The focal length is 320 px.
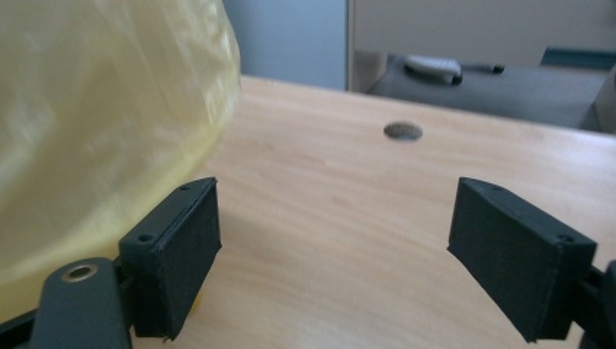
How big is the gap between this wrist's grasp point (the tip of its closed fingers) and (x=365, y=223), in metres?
0.19

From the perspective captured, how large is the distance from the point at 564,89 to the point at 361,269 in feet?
6.83

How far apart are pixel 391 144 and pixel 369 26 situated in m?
1.25

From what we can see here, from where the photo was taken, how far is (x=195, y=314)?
23.3 cm

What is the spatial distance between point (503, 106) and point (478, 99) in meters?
0.13

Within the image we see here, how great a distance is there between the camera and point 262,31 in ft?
5.58

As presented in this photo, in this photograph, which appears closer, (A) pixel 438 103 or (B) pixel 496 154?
(B) pixel 496 154

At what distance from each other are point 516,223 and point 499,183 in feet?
0.96

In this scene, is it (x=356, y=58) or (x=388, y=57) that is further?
(x=388, y=57)

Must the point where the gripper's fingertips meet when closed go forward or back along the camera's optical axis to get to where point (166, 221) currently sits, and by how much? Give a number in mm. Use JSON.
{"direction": "back", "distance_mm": 41}

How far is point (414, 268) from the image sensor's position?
0.25 m

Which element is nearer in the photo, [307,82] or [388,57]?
[307,82]

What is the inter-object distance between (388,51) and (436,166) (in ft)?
4.20

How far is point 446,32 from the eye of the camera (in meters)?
1.30

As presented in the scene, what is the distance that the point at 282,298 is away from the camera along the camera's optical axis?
0.24 meters

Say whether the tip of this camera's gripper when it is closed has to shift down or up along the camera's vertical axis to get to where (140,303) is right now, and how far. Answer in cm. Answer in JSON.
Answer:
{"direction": "down", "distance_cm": 1.9}

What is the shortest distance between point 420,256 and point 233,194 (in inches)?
7.65

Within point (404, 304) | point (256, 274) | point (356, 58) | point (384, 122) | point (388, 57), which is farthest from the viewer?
point (388, 57)

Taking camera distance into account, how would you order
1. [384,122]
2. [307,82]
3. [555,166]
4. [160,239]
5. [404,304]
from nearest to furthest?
1. [160,239]
2. [404,304]
3. [555,166]
4. [384,122]
5. [307,82]

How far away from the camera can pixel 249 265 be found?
0.26 m

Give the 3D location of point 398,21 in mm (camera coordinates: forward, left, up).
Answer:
(1366, -402, 671)

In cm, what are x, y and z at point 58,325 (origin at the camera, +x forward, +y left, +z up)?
(4.8, 3.8, -2.3)

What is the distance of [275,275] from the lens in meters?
0.26

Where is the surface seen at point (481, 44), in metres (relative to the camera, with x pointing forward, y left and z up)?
(1.258, -0.705, 0.526)

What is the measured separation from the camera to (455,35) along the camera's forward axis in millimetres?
1288

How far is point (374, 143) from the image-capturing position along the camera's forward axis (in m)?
0.40

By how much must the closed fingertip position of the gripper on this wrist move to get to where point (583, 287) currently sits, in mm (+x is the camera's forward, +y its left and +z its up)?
(-49, -47, -15)
